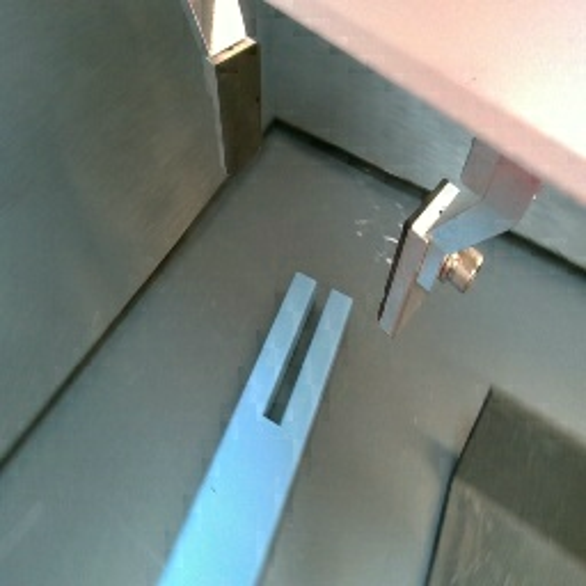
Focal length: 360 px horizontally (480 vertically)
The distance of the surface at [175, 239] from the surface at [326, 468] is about 0.154 meters.
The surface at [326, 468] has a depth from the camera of 0.194 meters.
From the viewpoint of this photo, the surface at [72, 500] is 0.186 meters away.
